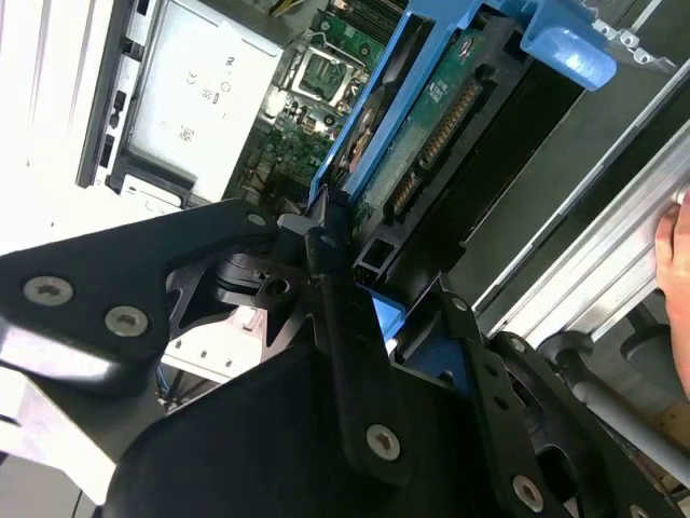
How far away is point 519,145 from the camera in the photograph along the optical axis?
0.107m

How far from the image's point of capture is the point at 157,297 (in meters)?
0.074

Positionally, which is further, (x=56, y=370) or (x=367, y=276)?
(x=367, y=276)

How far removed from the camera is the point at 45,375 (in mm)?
62

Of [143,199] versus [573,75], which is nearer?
[573,75]

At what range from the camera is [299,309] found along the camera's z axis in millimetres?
100

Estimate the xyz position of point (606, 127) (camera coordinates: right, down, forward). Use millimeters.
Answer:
(200, -98, 321)

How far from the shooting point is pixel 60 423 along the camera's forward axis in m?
0.061

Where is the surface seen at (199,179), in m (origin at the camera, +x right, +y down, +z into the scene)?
(-0.110, -0.060, 0.329)

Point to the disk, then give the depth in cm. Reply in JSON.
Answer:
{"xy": [431, 141], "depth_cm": 11.1}

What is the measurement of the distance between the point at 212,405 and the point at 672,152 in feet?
1.900

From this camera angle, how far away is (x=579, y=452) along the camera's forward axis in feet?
0.300

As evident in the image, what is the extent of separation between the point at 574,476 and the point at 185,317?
0.298ft

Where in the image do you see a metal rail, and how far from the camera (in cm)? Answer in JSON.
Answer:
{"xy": [604, 248], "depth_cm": 53.9}

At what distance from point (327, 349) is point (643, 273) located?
62.2cm

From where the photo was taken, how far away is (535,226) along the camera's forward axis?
1.138 feet

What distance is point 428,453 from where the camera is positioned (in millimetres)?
74

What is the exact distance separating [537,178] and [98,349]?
40.0 centimetres
